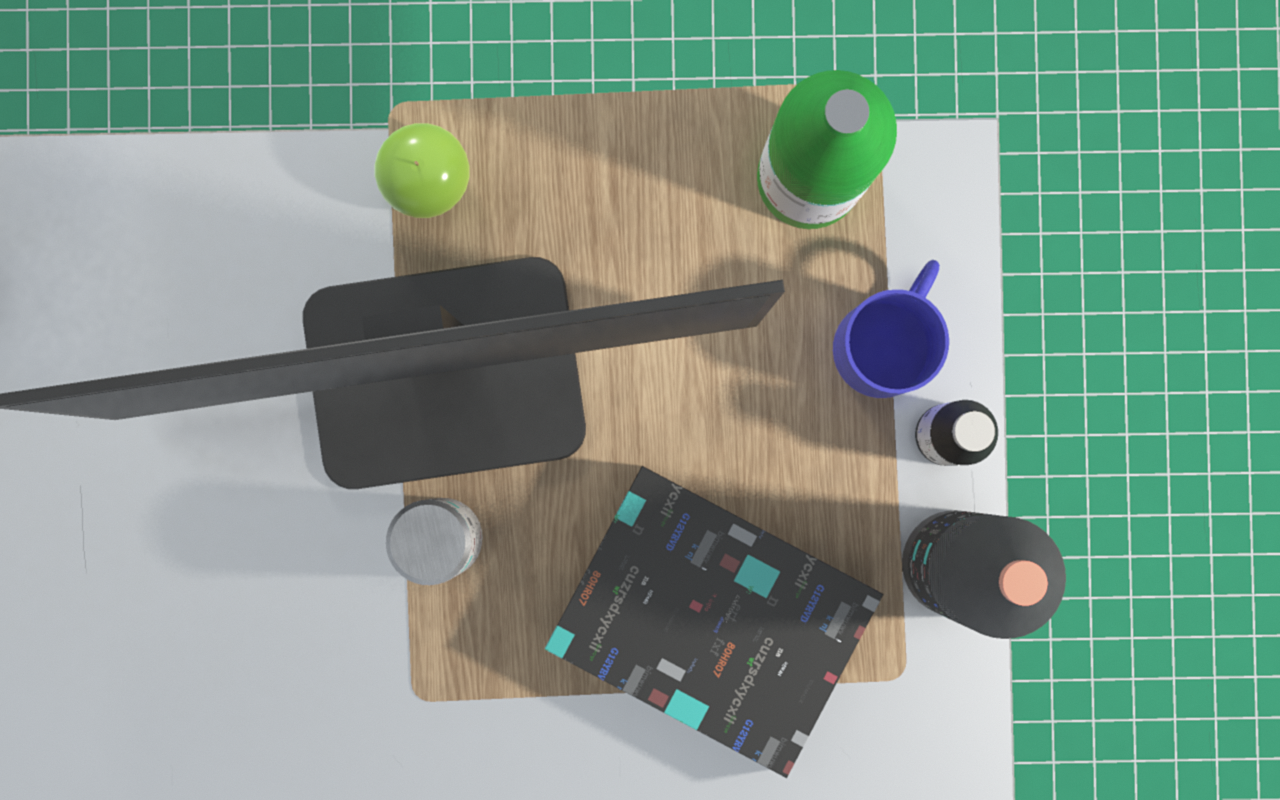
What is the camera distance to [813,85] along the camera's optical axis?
1465 millimetres

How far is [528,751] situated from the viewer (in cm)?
169.9

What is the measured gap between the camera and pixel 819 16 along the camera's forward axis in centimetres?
245.9

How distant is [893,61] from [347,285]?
0.98 m

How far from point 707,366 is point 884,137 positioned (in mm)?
316

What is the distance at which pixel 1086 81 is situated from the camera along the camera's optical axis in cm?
245.7

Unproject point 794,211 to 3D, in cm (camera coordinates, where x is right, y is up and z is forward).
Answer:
(12.3, 15.0, 163.0)

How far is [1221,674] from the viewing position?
95.74 inches

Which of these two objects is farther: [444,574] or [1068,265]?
[1068,265]

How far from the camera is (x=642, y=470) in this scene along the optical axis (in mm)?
1646

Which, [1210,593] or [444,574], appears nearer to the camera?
[444,574]

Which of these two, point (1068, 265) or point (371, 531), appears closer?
point (371, 531)

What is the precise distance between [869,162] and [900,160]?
26.2 cm

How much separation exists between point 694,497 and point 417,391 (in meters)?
0.25

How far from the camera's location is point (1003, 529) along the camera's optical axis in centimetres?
145.6

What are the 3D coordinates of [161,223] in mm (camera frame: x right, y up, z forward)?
(-399, 147, 1714)

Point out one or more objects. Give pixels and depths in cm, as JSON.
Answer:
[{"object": "mug", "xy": [893, 340], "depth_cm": 170.5}]

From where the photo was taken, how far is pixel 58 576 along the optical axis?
1704mm
